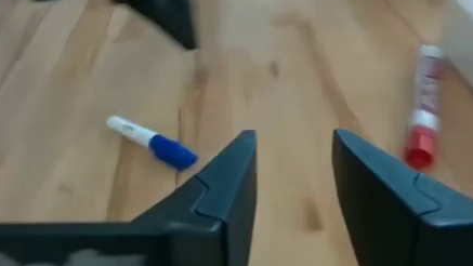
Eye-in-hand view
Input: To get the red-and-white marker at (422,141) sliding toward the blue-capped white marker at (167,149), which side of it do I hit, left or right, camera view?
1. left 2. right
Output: 2.
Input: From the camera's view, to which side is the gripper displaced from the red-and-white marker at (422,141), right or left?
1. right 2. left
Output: 2.
